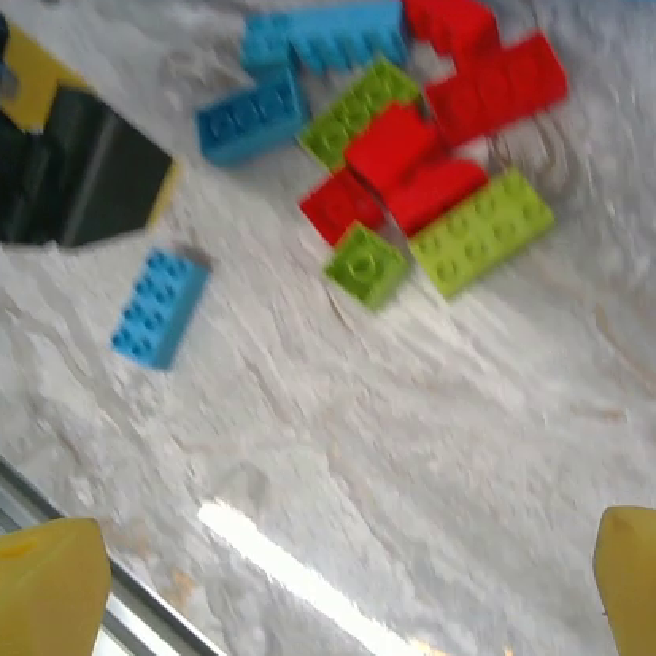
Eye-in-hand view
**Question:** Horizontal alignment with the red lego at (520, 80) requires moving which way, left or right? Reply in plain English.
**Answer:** Right, I think.

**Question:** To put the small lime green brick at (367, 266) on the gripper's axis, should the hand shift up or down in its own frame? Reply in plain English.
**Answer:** It's down in the gripper's frame.

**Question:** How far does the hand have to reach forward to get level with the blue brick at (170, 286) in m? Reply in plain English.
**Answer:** Approximately 0.252 m.

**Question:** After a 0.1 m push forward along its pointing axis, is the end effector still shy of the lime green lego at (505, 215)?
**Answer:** yes

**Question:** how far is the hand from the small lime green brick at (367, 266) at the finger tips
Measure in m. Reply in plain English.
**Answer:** Approximately 0.228 m.

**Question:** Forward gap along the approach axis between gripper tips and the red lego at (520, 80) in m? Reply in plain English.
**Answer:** About 0.251 m, forward only.

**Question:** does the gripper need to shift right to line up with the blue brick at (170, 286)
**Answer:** no

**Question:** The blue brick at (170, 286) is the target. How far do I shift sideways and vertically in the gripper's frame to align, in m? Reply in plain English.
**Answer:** It's 0.098 m to the left and 0.067 m down.

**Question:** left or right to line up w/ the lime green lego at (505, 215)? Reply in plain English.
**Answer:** Hmm, right.

